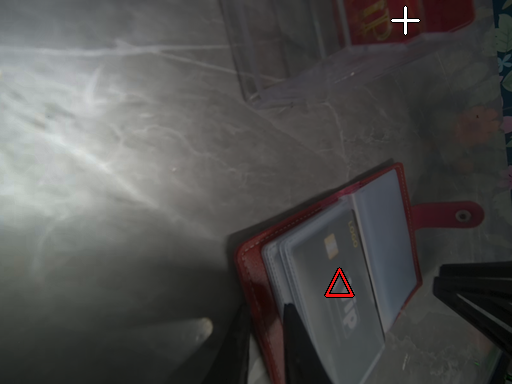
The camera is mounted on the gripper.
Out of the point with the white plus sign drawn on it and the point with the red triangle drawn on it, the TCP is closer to the point with the red triangle drawn on it.
